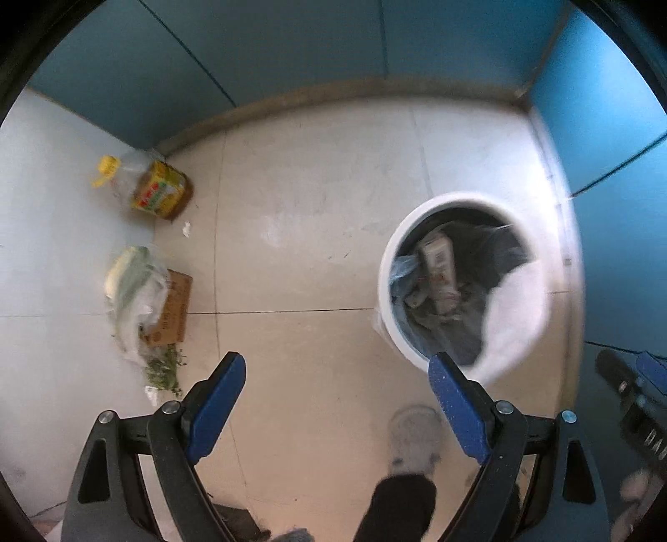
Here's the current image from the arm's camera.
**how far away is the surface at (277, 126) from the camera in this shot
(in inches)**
About 23.9 in

